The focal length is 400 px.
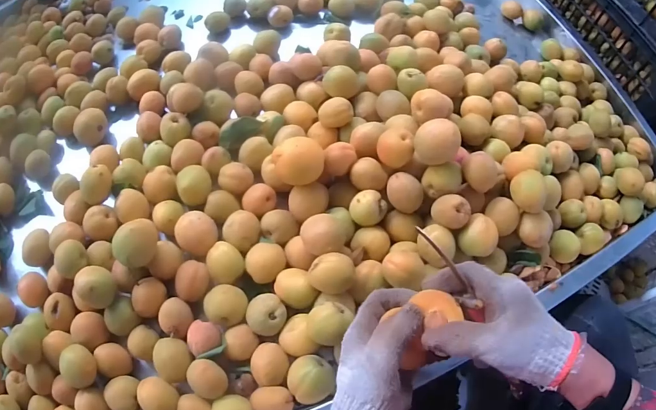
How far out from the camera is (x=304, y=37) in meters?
0.654

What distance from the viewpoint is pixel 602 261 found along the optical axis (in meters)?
0.431

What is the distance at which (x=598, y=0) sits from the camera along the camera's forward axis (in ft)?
2.057

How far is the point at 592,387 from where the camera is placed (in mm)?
235

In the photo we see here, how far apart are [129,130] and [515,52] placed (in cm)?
72.2

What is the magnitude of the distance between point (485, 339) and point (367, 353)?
9.1cm

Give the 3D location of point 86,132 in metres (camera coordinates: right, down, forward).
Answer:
(-0.357, -0.107, 0.493)

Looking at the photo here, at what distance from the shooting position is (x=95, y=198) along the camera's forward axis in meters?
0.431

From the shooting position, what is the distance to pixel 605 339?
0.384 metres

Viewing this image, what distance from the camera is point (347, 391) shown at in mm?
282

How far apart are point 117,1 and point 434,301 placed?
891 mm

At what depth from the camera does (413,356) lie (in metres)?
0.310

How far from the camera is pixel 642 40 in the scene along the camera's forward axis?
560mm

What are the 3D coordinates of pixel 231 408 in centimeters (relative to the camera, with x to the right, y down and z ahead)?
(-10.6, 20.3, 35.6)

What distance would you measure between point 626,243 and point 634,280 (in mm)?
654

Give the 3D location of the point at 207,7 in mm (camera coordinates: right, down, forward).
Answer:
(-243, -376, 668)
